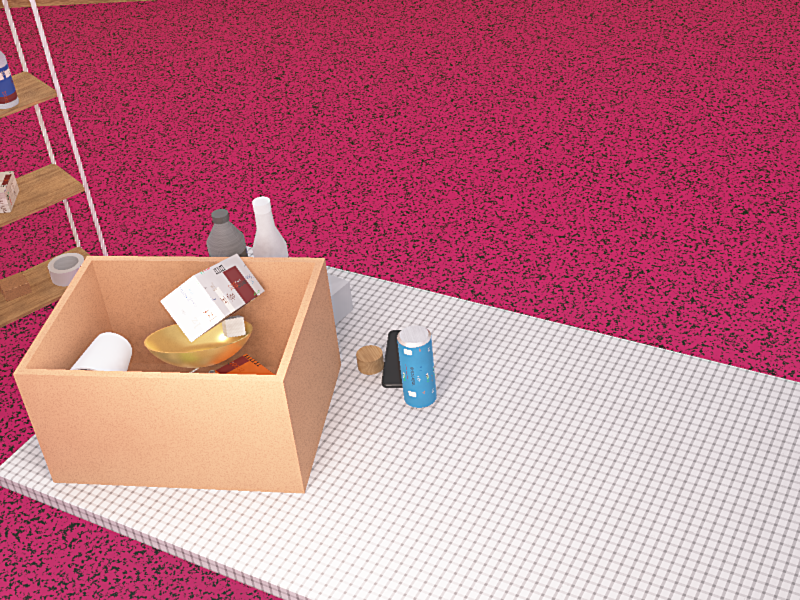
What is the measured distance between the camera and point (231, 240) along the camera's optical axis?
2.046 meters

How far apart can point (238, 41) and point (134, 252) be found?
1588 millimetres

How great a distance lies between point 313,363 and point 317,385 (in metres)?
0.045

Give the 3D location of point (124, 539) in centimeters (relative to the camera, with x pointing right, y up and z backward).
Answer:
(-63.4, -55.1, -266.2)

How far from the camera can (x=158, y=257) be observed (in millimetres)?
1876

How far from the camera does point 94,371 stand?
64.97 inches

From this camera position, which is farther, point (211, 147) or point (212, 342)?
point (211, 147)

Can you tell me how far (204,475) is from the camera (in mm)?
1733

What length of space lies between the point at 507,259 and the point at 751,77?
1.433m

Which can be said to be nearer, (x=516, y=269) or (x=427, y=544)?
(x=427, y=544)

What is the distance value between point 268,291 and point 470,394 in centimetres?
36.7

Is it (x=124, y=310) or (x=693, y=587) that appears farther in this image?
(x=124, y=310)

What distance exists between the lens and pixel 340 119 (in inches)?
167.32

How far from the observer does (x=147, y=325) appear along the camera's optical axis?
6.413ft

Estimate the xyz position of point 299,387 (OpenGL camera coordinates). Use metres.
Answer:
(-0.146, -0.128, -1.686)

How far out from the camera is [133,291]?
191.4 cm

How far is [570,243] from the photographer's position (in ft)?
11.386
